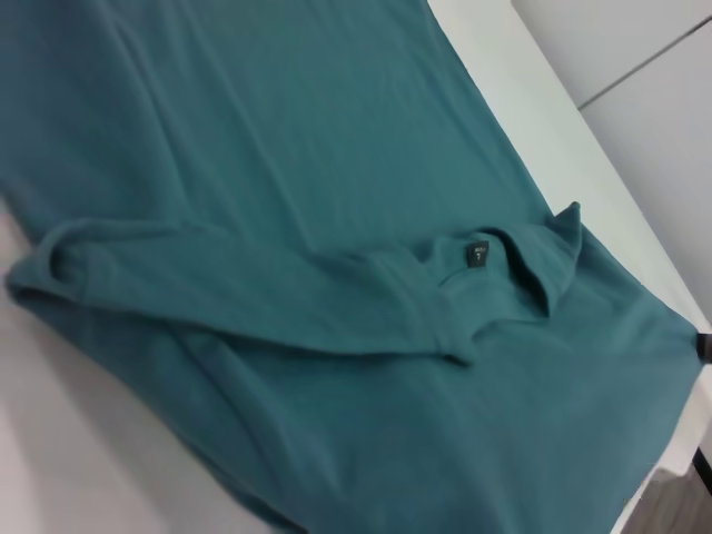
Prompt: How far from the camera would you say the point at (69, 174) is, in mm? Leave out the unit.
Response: 239

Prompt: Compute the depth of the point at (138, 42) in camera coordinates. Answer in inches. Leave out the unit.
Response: 11.7

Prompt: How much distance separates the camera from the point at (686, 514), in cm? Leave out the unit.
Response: 216.4

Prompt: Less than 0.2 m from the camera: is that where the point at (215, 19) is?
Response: no

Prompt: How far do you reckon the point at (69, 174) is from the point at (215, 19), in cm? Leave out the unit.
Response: 15.2

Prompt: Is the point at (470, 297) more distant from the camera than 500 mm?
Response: no

